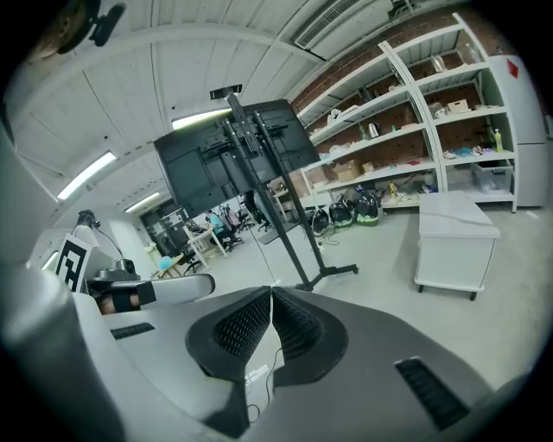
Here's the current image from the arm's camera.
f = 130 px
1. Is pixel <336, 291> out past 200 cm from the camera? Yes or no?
no
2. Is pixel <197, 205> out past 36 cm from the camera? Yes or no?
yes
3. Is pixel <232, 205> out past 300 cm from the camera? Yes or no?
yes
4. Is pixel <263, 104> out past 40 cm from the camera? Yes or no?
yes
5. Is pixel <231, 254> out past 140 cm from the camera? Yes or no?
yes
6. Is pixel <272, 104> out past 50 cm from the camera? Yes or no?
yes
